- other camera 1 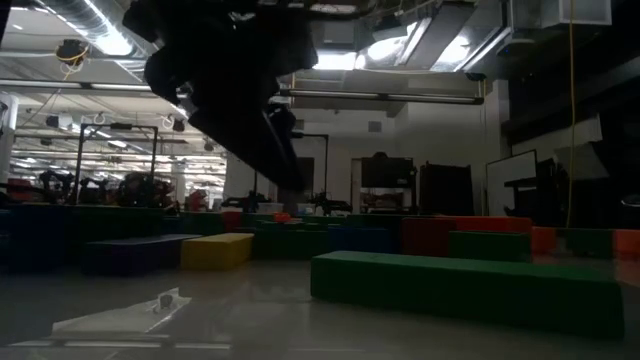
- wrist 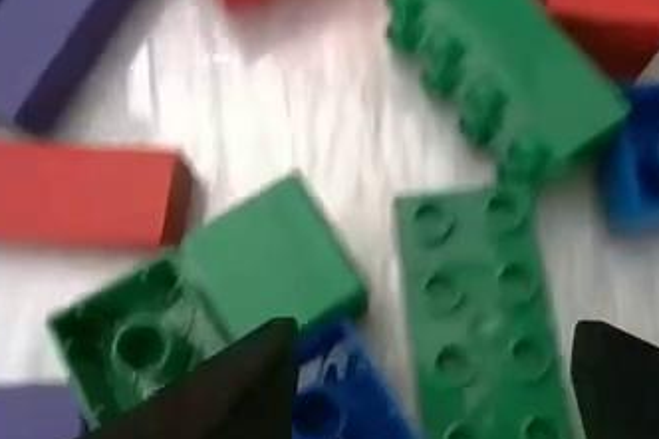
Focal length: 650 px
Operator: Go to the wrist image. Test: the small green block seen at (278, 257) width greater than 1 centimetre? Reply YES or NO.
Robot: YES.
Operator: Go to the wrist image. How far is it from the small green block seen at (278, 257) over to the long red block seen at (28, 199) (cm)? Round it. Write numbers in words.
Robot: Seven centimetres.
